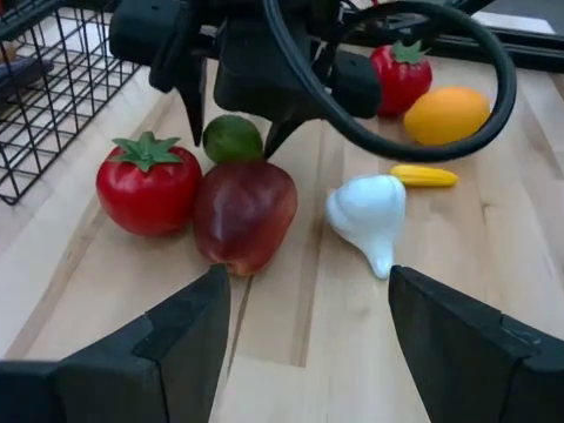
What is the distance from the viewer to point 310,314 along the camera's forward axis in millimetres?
249

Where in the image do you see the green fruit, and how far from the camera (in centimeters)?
(233, 139), 30.5 centimeters

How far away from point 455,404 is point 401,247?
225 millimetres

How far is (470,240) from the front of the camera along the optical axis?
30.0cm

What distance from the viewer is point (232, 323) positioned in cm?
24.1

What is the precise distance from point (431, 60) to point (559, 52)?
0.167m

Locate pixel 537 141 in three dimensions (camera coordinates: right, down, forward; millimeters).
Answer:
(264, -72, 395)

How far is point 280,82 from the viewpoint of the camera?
194 mm

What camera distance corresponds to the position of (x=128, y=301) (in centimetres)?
24.6

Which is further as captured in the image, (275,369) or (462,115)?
(462,115)

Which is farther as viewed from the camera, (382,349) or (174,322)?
(382,349)

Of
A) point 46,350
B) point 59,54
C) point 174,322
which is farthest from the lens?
point 59,54

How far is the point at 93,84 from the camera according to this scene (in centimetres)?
40.6

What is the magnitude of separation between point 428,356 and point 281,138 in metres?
0.240

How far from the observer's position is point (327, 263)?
0.908 ft

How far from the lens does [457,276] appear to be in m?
0.277

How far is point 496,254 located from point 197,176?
23.2cm

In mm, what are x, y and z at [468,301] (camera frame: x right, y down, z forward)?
(40, 19, 81)
